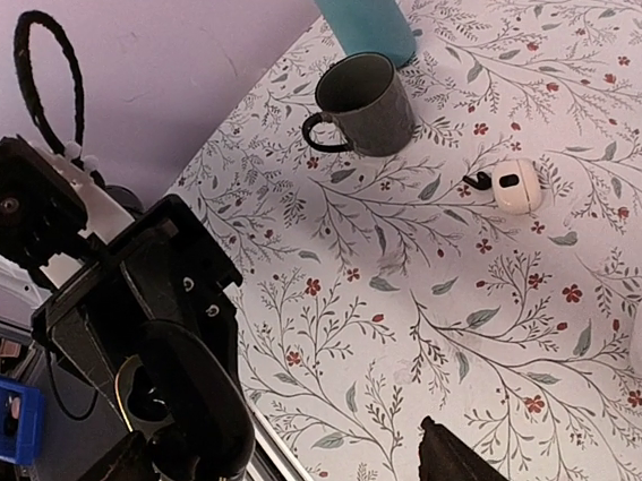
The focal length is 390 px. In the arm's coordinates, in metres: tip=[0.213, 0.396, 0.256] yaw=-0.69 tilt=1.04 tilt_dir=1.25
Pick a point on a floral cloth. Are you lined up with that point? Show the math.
Floral cloth: at (399, 301)
Spot straight below the gripper: (443, 434)
Gap right in the picture ≈ -0.025 m
Gap up in the picture ≈ 0.126 m
Picture right, in the arm's axes = (cos(yaw), sin(yaw)) = (cos(-0.69), sin(-0.69)) = (0.771, -0.637)
Picture up, in the arm's axes = (-sin(yaw), cos(yaw)) = (0.637, 0.771)
Move = gap right * picture right + gap up * picture up = -0.025 * (0.771, -0.637) + 0.126 * (0.637, 0.771) = (0.061, 0.113) m
Target = tip + move = (0.213, 0.396) + (0.061, 0.113) = (0.274, 0.509) m
Distance to move = sqrt(0.061^2 + 0.113^2) = 0.128 m
Lined up (within 0.02 m)? 0.128 >= 0.02, so no
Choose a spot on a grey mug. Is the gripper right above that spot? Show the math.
Grey mug: at (364, 120)
Spot straight below the gripper: (443, 434)
Gap right in the picture ≈ -0.006 m
Gap up in the picture ≈ 0.285 m
Picture right, in the arm's axes = (cos(yaw), sin(yaw)) = (cos(-0.69), sin(-0.69)) = (0.771, -0.637)
Picture up, in the arm's axes = (-sin(yaw), cos(yaw)) = (0.637, 0.771)
Move = gap right * picture right + gap up * picture up = -0.006 * (0.771, -0.637) + 0.285 * (0.637, 0.771) = (0.177, 0.224) m
Target = tip + move = (0.213, 0.396) + (0.177, 0.224) = (0.390, 0.620) m
Distance to move = sqrt(0.177^2 + 0.224^2) = 0.285 m
Lined up (within 0.02 m)? 0.285 >= 0.02, so no
